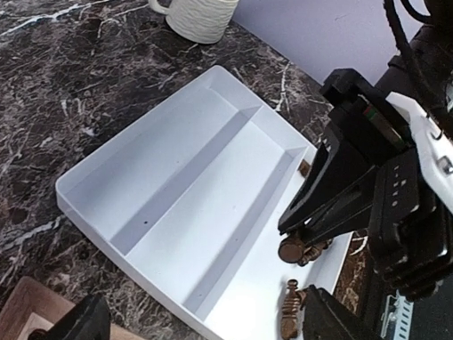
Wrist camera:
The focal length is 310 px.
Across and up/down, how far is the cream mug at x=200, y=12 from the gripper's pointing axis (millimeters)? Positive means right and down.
[-4, -98]
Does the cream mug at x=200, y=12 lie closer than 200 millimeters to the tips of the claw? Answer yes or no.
no
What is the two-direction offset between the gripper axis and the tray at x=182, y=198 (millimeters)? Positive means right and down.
[-20, 82]
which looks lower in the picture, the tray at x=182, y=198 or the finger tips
the finger tips
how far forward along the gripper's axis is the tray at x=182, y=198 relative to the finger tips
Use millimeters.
192
